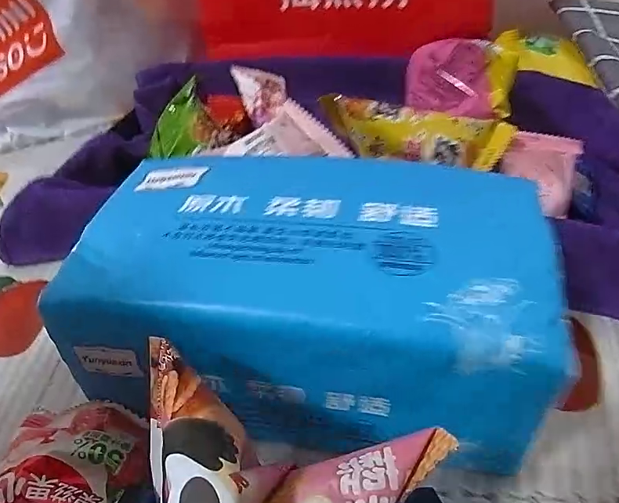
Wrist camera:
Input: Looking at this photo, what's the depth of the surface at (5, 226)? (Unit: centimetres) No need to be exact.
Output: ~24 centimetres
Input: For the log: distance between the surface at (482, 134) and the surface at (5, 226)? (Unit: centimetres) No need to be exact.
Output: ~26 centimetres
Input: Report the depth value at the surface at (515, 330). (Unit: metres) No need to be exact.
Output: ~0.11 metres
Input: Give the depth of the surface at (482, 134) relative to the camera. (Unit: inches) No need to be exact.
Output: ~9 inches
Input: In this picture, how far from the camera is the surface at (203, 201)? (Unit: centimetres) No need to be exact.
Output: ~15 centimetres
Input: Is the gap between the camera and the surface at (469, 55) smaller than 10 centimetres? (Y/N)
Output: N
